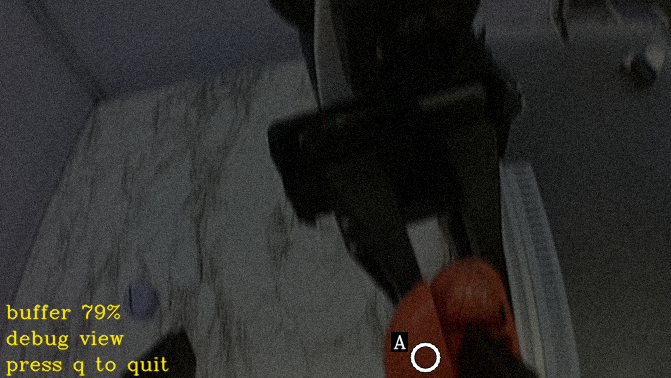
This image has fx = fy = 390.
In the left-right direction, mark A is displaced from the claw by 24 mm right.
